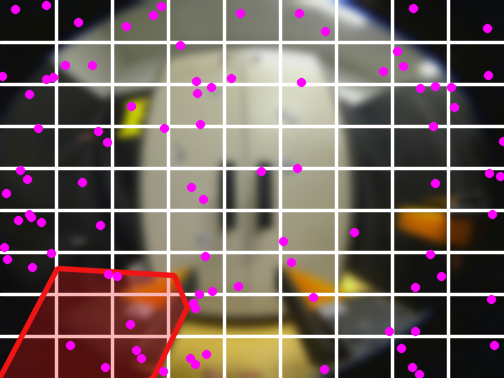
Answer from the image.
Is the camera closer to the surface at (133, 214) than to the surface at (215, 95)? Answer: No.
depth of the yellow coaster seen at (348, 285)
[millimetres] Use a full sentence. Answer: The camera's distance to the yellow coaster seen at (348, 285) comes out to 524 mm.
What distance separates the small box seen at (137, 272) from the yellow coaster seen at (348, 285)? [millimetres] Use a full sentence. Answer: A straight line from the small box seen at (137, 272) to the yellow coaster seen at (348, 285) would be 828 mm long.
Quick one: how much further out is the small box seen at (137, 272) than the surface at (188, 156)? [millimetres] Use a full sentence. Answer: From the viewpoint, the small box seen at (137, 272) is farther than the surface at (188, 156) by approximately 54 mm.
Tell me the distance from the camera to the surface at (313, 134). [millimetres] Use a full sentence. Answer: From where the picture was taken, the surface at (313, 134) is about 357 mm away.
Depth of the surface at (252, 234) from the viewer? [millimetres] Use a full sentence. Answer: The distance from the camera to the surface at (252, 234) is 348 mm.
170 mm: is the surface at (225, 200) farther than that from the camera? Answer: Yes.
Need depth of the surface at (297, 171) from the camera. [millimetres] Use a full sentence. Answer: From the viewpoint of this photo, the surface at (297, 171) is 354 mm away.
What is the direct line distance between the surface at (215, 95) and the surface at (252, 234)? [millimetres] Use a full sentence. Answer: Measured point to point, the surface at (215, 95) and the surface at (252, 234) are 389 mm apart.
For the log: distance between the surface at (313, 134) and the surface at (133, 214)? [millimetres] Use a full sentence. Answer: The vector from the surface at (313, 134) to the surface at (133, 214) has a length of 953 mm.
